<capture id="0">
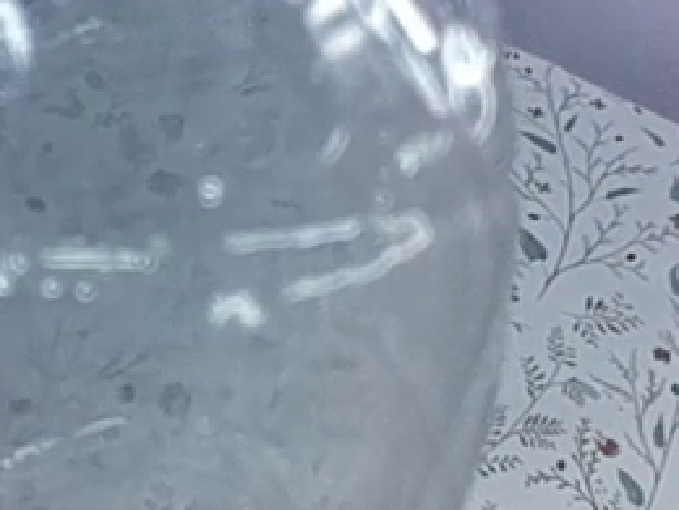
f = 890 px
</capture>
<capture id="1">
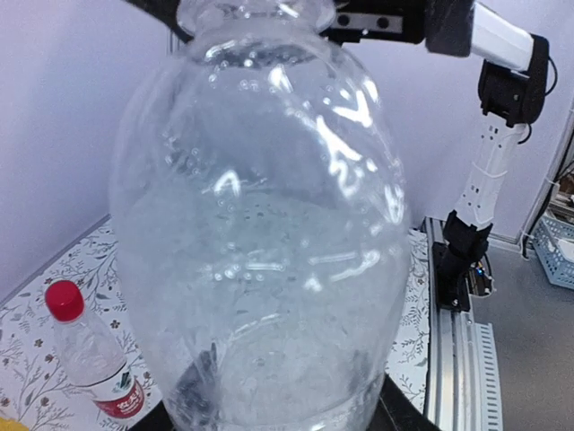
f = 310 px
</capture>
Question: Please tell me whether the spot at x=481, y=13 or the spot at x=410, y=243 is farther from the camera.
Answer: spot at x=410, y=243

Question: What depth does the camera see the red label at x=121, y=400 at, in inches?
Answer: 9.7

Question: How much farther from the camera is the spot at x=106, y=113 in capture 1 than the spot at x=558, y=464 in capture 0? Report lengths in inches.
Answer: 5.4

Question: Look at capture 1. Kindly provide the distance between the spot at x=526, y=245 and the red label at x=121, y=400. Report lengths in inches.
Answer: 36.1

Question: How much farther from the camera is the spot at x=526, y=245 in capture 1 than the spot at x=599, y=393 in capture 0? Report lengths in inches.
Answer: 6.0

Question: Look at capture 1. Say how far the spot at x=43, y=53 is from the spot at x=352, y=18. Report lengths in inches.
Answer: 22.5

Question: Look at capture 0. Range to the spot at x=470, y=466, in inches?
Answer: 17.3

